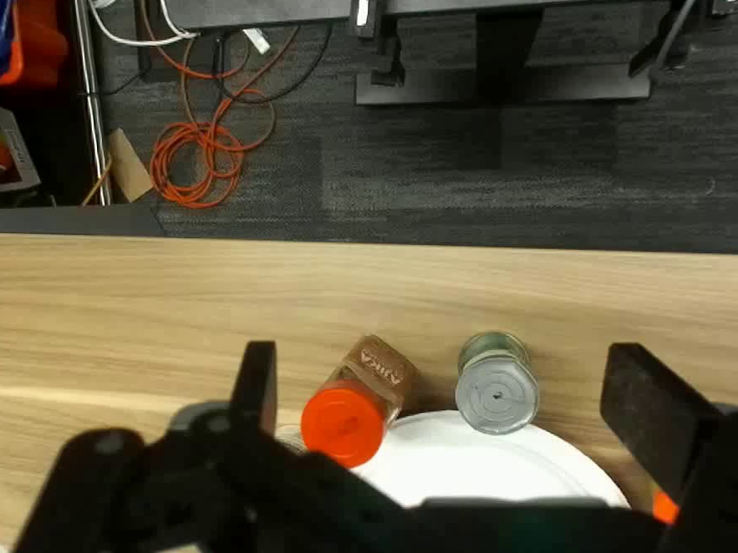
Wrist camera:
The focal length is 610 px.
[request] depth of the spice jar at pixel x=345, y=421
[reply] 31.2 cm
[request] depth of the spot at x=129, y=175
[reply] 156.7 cm
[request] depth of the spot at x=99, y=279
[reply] 44.6 cm
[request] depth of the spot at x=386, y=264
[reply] 40.7 cm
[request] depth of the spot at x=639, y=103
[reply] 133.5 cm
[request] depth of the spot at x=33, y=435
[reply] 47.4 cm
